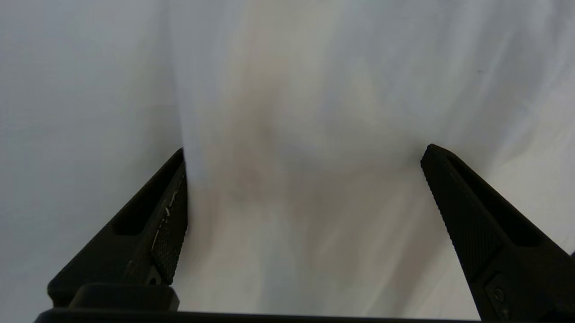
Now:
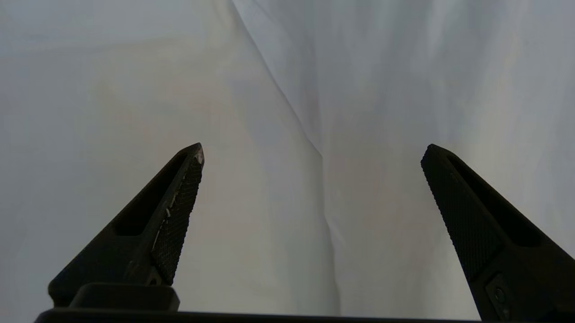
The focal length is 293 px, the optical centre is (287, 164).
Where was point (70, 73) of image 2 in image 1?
out of view
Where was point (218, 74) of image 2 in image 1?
out of view
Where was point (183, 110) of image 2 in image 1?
out of view
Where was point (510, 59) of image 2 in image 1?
out of view
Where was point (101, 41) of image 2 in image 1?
out of view
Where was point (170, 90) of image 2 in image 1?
out of view
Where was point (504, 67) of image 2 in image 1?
out of view
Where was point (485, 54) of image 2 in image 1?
out of view
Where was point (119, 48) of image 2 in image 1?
out of view
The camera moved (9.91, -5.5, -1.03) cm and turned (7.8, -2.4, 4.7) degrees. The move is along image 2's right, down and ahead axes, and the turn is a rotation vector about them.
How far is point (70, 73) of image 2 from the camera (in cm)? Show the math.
Match in image 1: out of view, so can't triangulate
Estimated depth ~ 18.2 cm
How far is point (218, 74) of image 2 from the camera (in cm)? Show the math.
Match in image 1: out of view, so can't triangulate
Estimated depth ~ 21.2 cm
